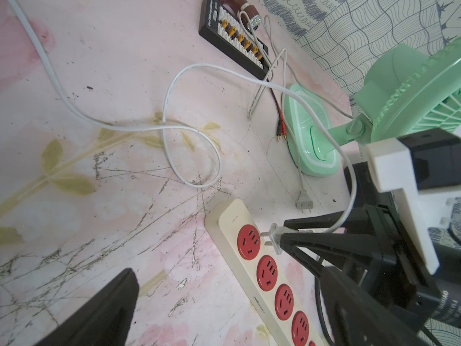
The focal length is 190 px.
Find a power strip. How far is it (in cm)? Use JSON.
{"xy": [227, 214], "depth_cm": 21.8}
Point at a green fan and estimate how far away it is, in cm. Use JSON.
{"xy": [316, 144], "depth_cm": 41.9}
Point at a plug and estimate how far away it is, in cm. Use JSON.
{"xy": [275, 238], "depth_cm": 20.7}
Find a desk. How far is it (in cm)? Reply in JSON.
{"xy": [106, 90], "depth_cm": 19.4}
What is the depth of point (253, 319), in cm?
24.3
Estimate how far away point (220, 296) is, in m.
0.222
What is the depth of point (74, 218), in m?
0.157
